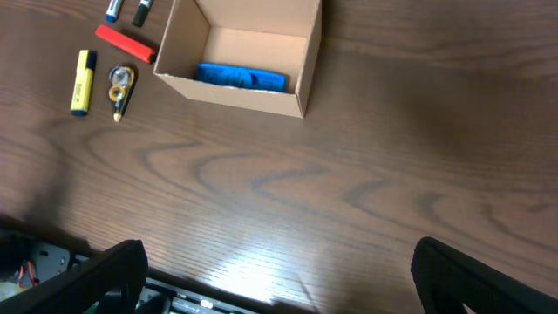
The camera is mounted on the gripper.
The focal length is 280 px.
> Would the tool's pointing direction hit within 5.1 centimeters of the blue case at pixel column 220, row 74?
no
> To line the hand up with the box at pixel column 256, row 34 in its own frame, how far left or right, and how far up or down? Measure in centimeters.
left: 3.5 centimeters and up: 6.0 centimeters
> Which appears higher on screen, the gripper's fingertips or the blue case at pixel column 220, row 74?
the blue case at pixel column 220, row 74
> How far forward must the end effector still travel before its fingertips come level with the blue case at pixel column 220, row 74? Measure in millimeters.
362 millimeters
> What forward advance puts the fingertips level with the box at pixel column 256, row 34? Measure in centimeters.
42.3 centimeters
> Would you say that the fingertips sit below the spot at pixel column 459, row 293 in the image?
no
